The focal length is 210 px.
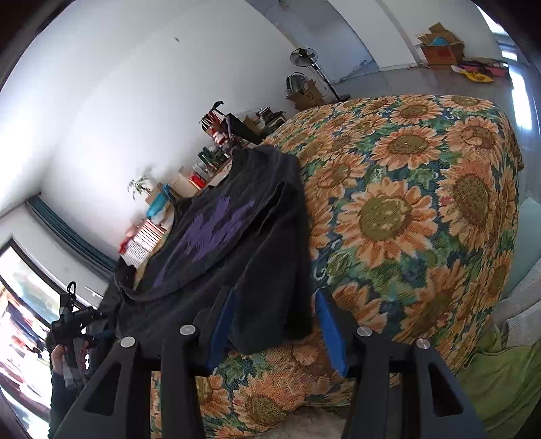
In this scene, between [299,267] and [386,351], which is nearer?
[386,351]

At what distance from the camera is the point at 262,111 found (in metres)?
2.439

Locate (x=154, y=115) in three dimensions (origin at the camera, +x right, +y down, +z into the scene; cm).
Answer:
(-144.4, -148.1, 196.0)

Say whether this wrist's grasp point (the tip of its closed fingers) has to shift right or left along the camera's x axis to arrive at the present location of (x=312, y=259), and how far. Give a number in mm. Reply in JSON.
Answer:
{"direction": "right", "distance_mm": 36}

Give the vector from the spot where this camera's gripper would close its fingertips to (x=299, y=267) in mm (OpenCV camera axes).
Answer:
(23, -8, 51)

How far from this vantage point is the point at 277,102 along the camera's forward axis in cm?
250.8

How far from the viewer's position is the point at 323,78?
2503mm

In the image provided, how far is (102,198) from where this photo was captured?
210.4 cm

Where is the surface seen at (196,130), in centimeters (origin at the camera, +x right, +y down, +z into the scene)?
(-94.1, -133.8, 228.3)

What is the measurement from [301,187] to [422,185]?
15.1cm

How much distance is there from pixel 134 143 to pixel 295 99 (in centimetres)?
218.8

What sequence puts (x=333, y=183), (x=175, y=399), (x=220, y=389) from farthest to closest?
1. (x=333, y=183)
2. (x=220, y=389)
3. (x=175, y=399)

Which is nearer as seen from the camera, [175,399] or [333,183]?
[175,399]

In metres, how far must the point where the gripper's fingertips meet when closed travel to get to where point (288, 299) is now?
0.038

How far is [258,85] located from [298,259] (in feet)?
9.707

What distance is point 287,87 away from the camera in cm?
237.5

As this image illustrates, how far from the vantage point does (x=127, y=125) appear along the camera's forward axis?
1861 millimetres

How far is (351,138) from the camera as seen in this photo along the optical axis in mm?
271

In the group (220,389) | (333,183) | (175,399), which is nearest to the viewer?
(175,399)

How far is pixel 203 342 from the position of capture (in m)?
0.073

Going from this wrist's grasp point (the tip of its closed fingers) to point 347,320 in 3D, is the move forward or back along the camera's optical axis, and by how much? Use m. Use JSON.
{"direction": "back", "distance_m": 0.045}

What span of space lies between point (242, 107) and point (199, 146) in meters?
0.774

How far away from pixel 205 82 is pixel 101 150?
1.587 meters

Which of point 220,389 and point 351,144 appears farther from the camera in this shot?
point 351,144

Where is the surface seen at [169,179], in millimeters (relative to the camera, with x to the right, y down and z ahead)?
(-1318, -738, 2421)

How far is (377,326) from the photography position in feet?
0.375

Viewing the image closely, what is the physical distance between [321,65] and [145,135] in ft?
9.331
